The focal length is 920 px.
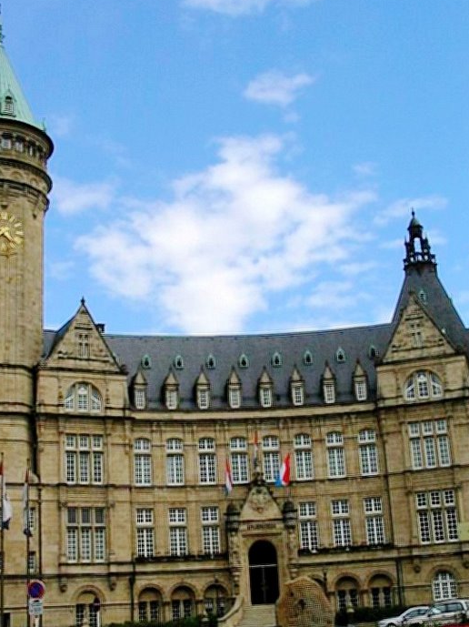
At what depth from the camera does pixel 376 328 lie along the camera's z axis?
7611 centimetres

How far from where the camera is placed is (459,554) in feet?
208

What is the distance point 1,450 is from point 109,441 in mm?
8060

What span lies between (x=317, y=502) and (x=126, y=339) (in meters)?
20.1

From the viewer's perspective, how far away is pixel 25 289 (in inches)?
2564

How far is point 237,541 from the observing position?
212 feet

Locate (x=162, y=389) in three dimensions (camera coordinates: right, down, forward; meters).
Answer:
(-5.59, 5.91, 70.90)

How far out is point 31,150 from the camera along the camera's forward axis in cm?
6708

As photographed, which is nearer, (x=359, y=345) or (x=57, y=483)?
(x=57, y=483)

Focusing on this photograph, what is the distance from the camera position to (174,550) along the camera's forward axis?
6596 centimetres

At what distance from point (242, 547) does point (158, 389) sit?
551 inches

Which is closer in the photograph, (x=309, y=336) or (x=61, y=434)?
(x=61, y=434)

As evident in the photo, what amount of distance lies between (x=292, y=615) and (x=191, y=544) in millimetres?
31201

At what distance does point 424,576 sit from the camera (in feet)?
210

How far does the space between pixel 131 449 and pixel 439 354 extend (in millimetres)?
23616

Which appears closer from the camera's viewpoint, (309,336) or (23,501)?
(23,501)

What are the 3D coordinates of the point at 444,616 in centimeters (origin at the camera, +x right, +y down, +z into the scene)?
(1095, 1582, 4814)

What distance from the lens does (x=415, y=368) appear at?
68.2 metres

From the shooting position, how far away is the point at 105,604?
61.4 meters

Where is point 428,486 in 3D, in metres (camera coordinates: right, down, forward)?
(13.85, 12.33, 65.81)

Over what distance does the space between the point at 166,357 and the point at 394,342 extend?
59.7 feet
